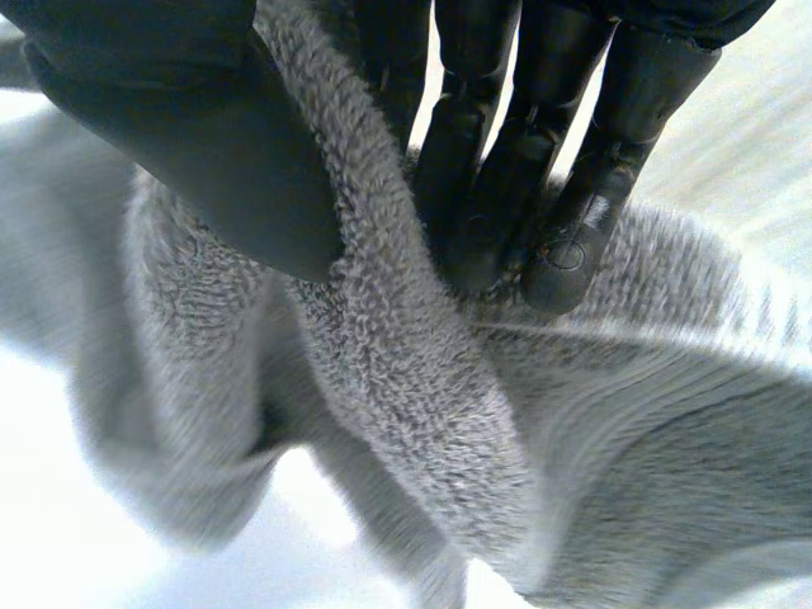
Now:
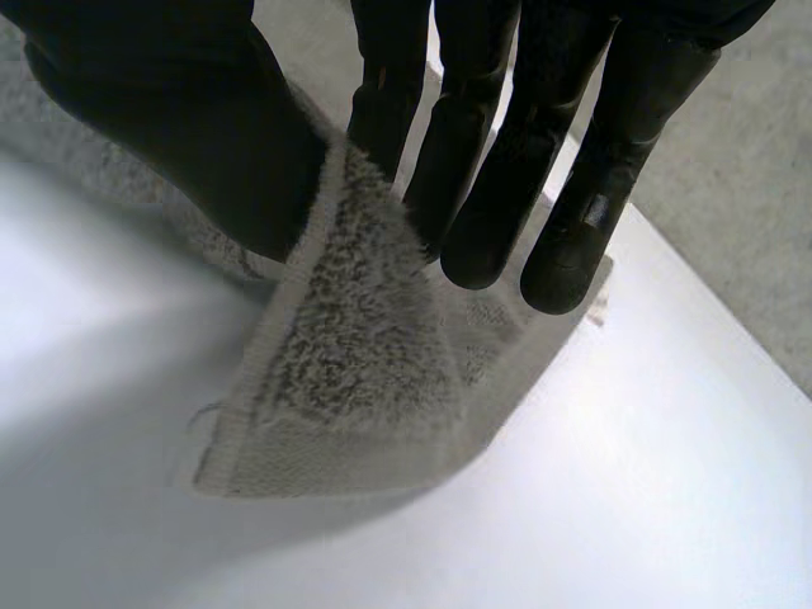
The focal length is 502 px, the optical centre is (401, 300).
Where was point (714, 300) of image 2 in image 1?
out of view
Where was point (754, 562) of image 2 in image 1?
out of view
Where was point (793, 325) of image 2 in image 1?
out of view
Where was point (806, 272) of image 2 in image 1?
out of view
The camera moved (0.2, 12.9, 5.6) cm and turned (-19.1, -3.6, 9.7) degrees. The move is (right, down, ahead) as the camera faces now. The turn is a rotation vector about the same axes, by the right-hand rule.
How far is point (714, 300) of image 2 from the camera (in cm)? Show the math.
Match in image 1: out of view, so can't triangulate
Depth by eye ≈ 56.3 cm
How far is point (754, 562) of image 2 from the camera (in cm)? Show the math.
Match in image 1: out of view, so can't triangulate
Depth by eye ≈ 28.4 cm
